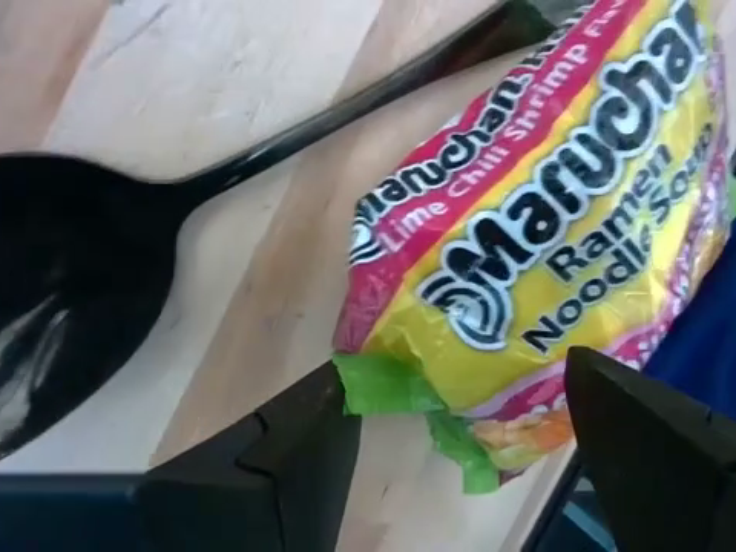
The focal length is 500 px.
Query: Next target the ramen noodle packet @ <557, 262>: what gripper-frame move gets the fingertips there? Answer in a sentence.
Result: Relative to the gripper's fingertips, the ramen noodle packet @ <557, 262> is positioned 1.7 centimetres right, 2.4 centimetres up and 0.0 centimetres back.
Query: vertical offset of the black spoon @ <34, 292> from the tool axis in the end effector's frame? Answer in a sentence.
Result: In the wrist camera image, the vertical offset of the black spoon @ <34, 292> from the gripper's pointing line is 2.6 centimetres up.
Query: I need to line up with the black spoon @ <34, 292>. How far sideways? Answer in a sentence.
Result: The off-center distance of the black spoon @ <34, 292> from the gripper centerline is 7.3 centimetres left.
